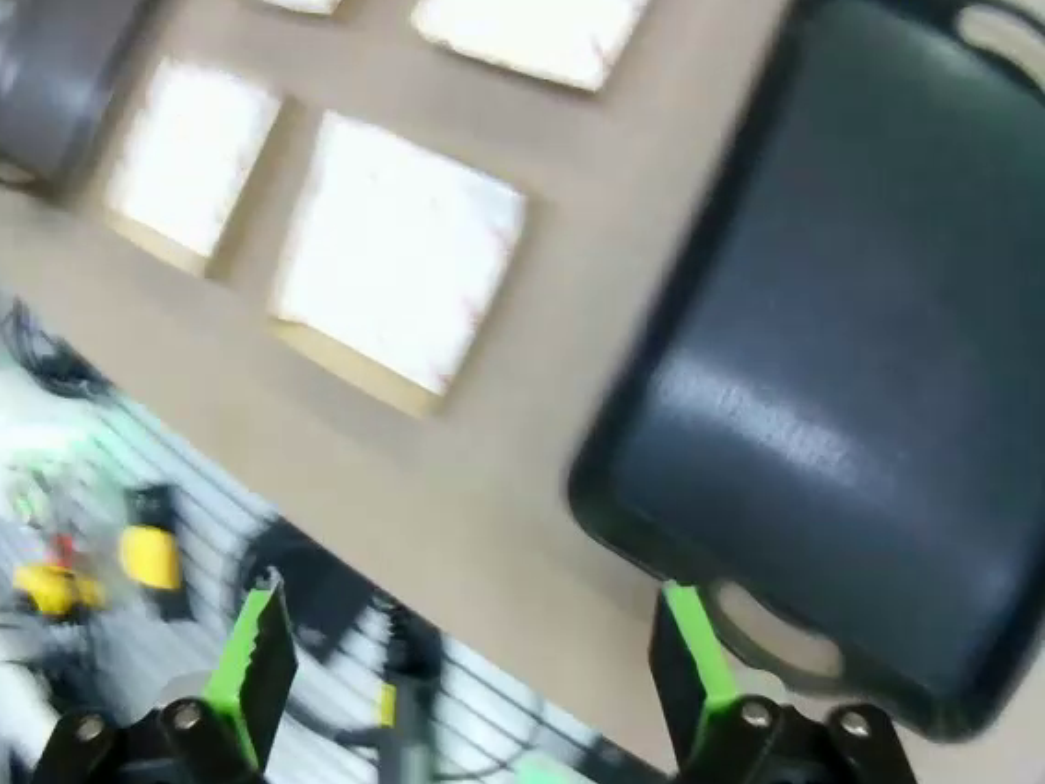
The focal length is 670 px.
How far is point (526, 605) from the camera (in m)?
0.39
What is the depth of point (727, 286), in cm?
33.4
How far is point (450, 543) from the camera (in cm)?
40.3
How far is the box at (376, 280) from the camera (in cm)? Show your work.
Physical size ≈ 14.8 cm
Edge pixels: (336, 373), (433, 154)
Size in pixels = sqrt((433 - 336)^2 + (373 - 154)^2) = 240 px
Depth = focal length * physical size / size in pixels = 670 * 14.8 / 240 = 41.3 cm
